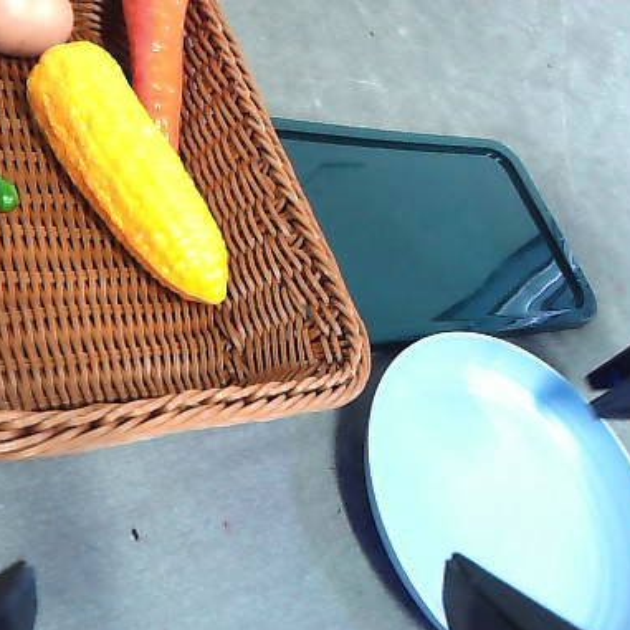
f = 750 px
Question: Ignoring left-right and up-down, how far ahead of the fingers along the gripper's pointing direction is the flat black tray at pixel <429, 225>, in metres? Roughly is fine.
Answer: 0.41 m ahead.

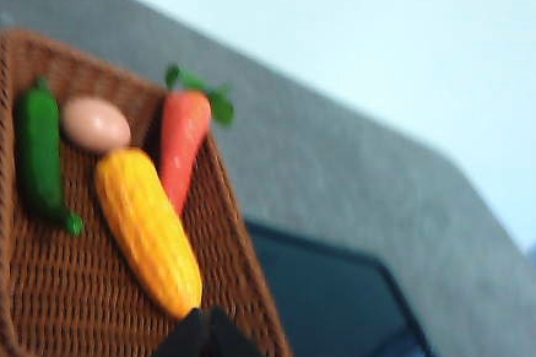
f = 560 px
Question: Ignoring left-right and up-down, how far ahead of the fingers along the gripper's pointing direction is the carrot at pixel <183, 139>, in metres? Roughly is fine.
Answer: 0.34 m ahead.

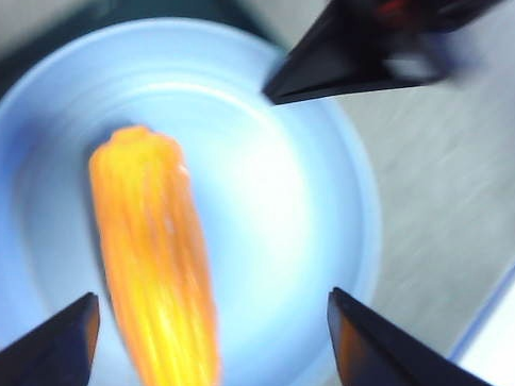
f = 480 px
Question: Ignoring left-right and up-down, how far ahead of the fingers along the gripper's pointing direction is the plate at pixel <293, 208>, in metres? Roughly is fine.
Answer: 0.19 m ahead.

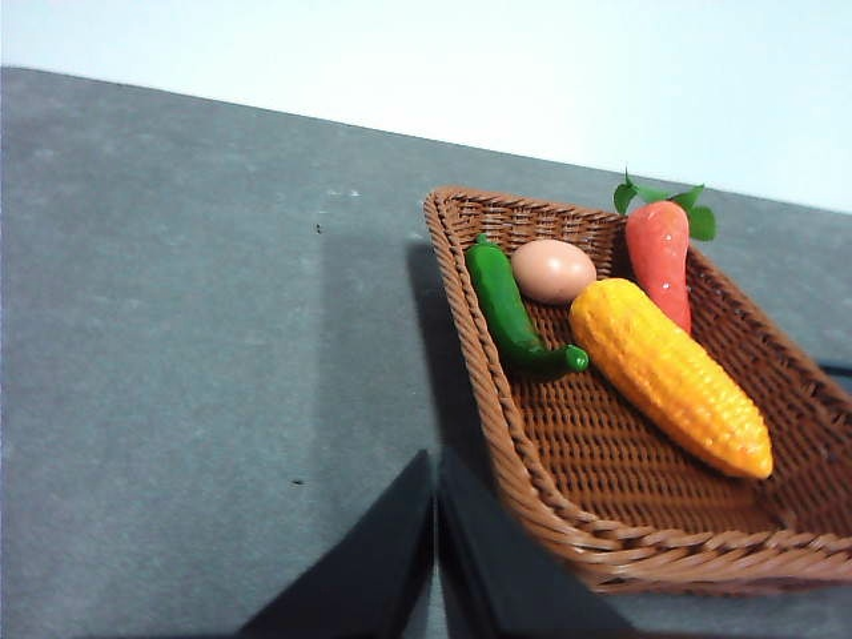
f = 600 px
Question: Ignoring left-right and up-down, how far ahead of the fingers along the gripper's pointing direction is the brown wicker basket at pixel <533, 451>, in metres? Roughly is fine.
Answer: 0.08 m ahead.

